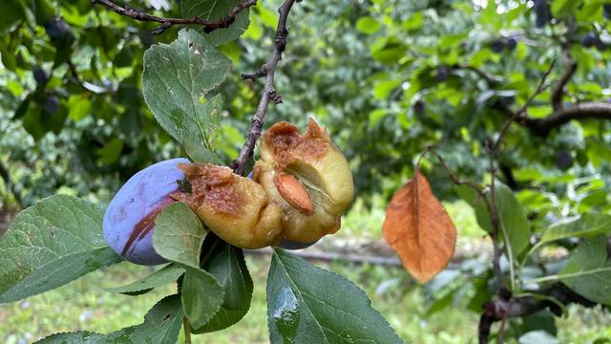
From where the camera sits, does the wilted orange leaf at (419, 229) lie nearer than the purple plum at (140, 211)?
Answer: No
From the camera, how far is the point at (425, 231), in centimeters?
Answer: 51.8 centimeters
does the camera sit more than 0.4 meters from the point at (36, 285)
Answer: No
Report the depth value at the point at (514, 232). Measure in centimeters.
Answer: 56.4 centimeters
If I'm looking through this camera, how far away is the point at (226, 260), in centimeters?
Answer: 30.0 centimeters
